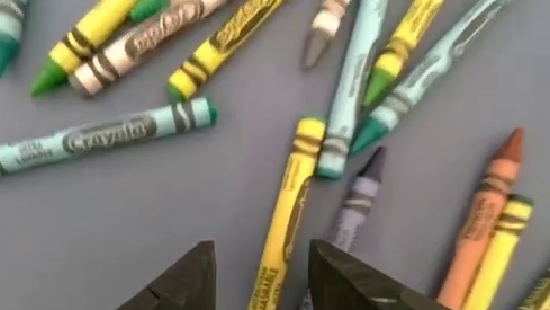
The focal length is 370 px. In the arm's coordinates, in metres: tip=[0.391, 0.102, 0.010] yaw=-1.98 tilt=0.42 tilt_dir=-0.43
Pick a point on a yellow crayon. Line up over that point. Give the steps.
Yellow crayon: at (513, 219)
Going straight down, the gripper lands at: (260, 260)
Offset right in the image ≈ 0.084 m
Offset up in the image ≈ 0.013 m
Image right, in the arm's axes = (cos(yaw), sin(yaw)) = (cos(-1.98), sin(-1.98)) = (-0.398, -0.917)
Image up, in the arm's axes = (-sin(yaw), cos(yaw)) = (0.917, -0.398)
Move = offset right * image right + offset up * image up = 0.084 * (-0.398, -0.917) + 0.013 * (0.917, -0.398) = (-0.022, -0.082) m
Target = tip + move = (0.391, 0.102) + (-0.022, -0.082) = (0.369, 0.020) m
Length of the move = sqrt((-0.022)^2 + (-0.082)^2) = 0.085 m
Lined up before moving (within 0.02 m)? 0.085 >= 0.02, so no
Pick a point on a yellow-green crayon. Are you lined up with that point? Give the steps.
Yellow-green crayon: at (310, 127)
Going straight down, the gripper lands at: (260, 260)
Offset right in the image ≈ 0.016 m
Offset up in the image ≈ 0.042 m
Image right, in the arm's axes = (cos(yaw), sin(yaw)) = (cos(-1.98), sin(-1.98)) = (-0.398, -0.917)
Image up, in the arm's axes = (-sin(yaw), cos(yaw)) = (0.917, -0.398)
Move = offset right * image right + offset up * image up = 0.016 * (-0.398, -0.917) + 0.042 * (0.917, -0.398) = (0.032, -0.031) m
Target = tip + move = (0.391, 0.102) + (0.032, -0.031) = (0.423, 0.071) m
Length of the move = sqrt(0.032^2 + (-0.031)^2) = 0.045 m
Lined up (within 0.02 m)? 0.045 >= 0.02, so no
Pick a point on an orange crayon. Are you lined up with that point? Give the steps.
Orange crayon: at (498, 179)
Going straight down, the gripper lands at: (260, 260)
Offset right in the image ≈ 0.079 m
Offset up in the image ≈ 0.027 m
Image right, in the arm's axes = (cos(yaw), sin(yaw)) = (cos(-1.98), sin(-1.98)) = (-0.398, -0.917)
Image up, in the arm's axes = (-sin(yaw), cos(yaw)) = (0.917, -0.398)
Move = offset right * image right + offset up * image up = 0.079 * (-0.398, -0.917) + 0.027 * (0.917, -0.398) = (-0.007, -0.083) m
Target = tip + move = (0.391, 0.102) + (-0.007, -0.083) = (0.384, 0.019) m
Length of the move = sqrt((-0.007)^2 + (-0.083)^2) = 0.083 m
Lined up (within 0.02 m)? 0.083 >= 0.02, so no
